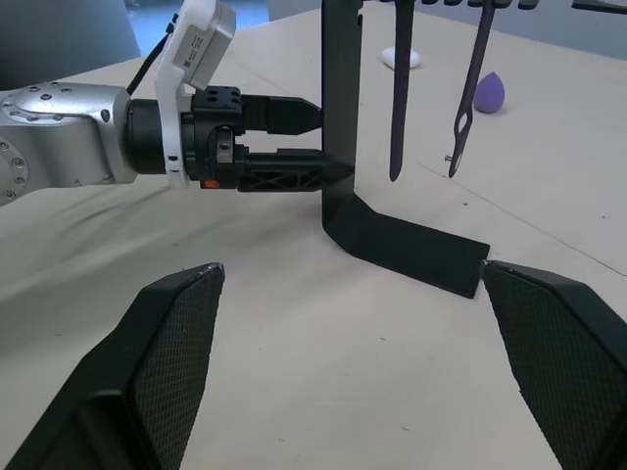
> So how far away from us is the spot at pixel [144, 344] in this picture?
About 0.062 m.
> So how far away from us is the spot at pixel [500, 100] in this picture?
About 0.431 m.
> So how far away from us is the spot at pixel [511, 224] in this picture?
About 0.312 m.
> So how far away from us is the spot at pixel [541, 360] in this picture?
About 0.077 m.
